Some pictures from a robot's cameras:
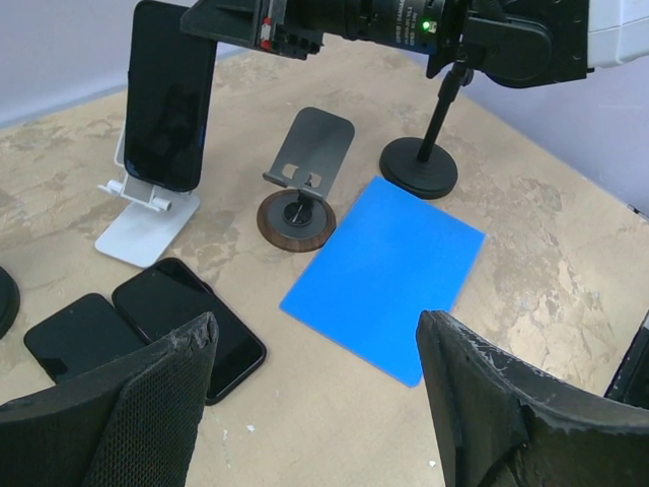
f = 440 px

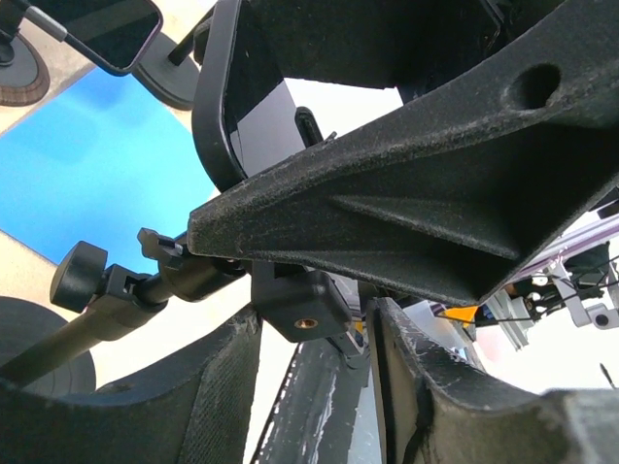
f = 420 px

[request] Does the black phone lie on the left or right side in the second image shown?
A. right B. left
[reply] B
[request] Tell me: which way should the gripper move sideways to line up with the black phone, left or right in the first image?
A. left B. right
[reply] A
